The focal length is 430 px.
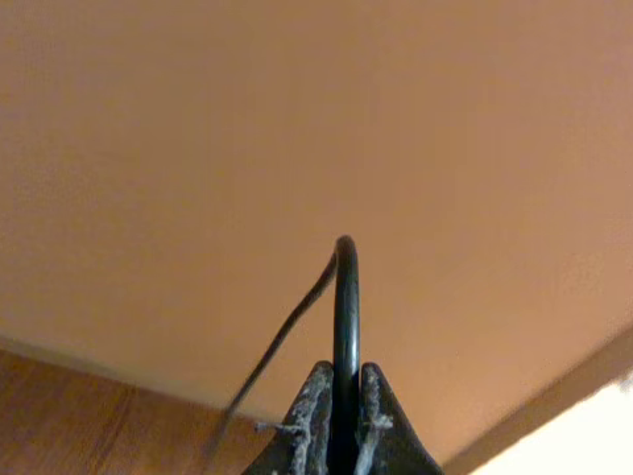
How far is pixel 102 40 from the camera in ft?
0.997

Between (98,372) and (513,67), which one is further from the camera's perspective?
(98,372)

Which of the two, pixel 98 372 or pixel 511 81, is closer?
pixel 511 81

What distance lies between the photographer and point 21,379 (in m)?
0.524

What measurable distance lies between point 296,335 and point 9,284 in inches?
12.17

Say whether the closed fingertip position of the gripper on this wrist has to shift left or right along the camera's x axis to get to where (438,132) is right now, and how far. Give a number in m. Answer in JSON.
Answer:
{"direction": "right", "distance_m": 0.082}

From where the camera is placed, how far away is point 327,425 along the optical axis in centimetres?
6.7

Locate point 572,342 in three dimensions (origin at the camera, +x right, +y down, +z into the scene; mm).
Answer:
(254, 104, 404)

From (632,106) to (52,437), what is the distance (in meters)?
0.628

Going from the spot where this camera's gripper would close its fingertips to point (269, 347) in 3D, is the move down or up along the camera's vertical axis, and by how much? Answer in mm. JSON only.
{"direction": "down", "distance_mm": 87}

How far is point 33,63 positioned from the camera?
0.323 metres

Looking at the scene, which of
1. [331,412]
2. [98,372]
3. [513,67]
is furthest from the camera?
[98,372]

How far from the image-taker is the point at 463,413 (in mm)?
500

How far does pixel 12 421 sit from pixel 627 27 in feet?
2.179

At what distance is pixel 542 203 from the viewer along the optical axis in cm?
32.4

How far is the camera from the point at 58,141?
36.2 cm

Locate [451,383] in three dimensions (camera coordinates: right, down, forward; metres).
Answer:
(0.151, 0.163, 0.468)

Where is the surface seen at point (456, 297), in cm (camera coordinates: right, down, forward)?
(13.2, 5.6, 39.2)

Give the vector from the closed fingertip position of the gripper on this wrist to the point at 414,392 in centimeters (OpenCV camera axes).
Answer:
(10.7, 14.4, 39.1)

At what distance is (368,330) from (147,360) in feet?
0.898

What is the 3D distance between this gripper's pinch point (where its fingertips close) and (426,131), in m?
0.250

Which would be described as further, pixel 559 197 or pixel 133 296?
pixel 133 296

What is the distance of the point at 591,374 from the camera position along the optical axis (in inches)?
16.01

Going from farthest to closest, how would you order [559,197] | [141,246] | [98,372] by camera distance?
[98,372] > [141,246] > [559,197]

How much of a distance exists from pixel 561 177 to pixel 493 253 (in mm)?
83

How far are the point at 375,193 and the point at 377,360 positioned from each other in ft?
0.675

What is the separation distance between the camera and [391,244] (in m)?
0.368
